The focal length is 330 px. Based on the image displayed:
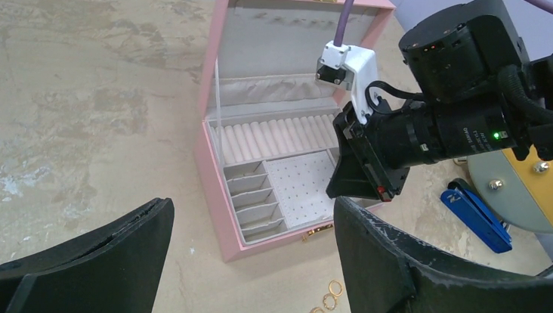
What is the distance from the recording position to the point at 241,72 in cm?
40.4

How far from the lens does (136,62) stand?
512 millimetres

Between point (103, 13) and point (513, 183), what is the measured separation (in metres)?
0.79

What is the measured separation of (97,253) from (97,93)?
45.3cm

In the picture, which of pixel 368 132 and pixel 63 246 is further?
pixel 368 132

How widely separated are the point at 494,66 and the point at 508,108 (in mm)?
36

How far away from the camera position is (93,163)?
417mm

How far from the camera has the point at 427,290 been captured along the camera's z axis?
0.07 metres

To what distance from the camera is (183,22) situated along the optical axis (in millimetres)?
593

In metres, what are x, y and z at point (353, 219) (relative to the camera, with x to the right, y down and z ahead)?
(0.028, 0.023, 0.119)

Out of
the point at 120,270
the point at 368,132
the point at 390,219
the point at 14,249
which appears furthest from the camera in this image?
the point at 390,219

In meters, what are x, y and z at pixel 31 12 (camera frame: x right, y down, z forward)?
(-0.379, -0.222, 0.482)

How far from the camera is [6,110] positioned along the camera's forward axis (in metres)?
0.40

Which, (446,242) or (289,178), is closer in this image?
(289,178)

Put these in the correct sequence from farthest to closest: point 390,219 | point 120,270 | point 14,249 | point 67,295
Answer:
1. point 390,219
2. point 14,249
3. point 120,270
4. point 67,295

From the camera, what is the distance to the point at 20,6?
0.48 metres

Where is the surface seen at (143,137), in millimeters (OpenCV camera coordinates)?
(-191, -28, 460)

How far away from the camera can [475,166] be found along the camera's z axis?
2.141 ft

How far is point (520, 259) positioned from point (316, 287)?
45.8 centimetres

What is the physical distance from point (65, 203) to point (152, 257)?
336 mm

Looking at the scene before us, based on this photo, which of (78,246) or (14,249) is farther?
(14,249)

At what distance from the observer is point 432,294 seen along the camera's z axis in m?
0.06
